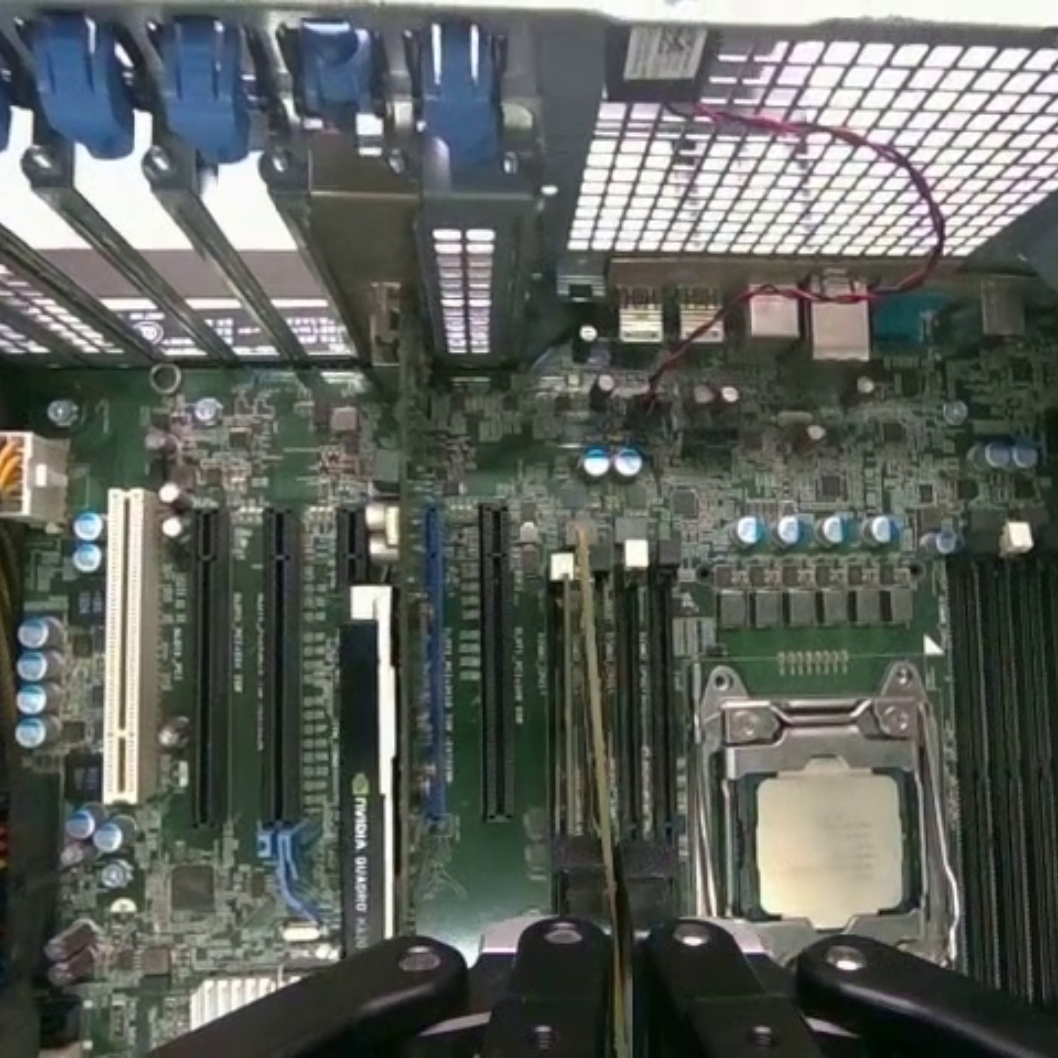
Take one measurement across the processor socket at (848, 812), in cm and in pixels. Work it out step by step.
Actual size ≈ 7.6 cm
Edge pixels: (694, 816), (943, 810)
Apparent size = √((943 - 694)² + (816 - 810)²) = 249 px
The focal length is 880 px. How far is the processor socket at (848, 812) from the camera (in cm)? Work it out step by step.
Distance from the camera = focal length × actual size / apparent size = 880 × 7.6 / 249 = 26.9 cm
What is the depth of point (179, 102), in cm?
13.9
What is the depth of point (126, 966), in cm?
24.3
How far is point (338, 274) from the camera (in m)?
0.189
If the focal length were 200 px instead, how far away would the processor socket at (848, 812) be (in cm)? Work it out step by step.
Distance from the camera = focal length × actual size / apparent size = 200 × 7.6 / 249 = 6.1 cm
